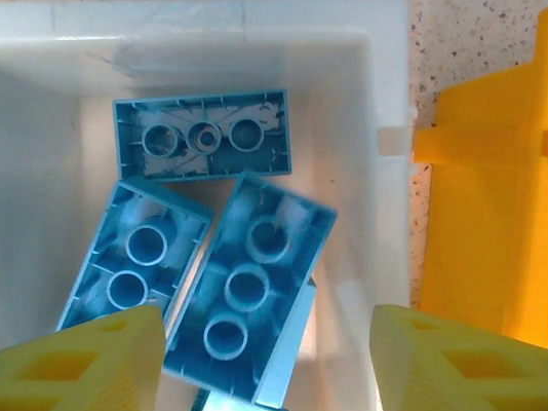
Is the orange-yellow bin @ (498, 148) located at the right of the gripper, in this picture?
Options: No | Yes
Yes
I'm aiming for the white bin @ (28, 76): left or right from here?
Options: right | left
left
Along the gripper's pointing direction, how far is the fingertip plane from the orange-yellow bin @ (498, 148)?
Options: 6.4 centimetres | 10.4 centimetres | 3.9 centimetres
3.9 centimetres
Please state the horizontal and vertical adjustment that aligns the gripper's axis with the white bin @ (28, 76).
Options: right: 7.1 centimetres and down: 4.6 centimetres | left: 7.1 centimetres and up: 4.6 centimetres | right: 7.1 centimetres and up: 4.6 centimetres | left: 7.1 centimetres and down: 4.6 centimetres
left: 7.1 centimetres and up: 4.6 centimetres
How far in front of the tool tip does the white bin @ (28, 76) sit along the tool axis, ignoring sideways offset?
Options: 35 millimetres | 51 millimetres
51 millimetres
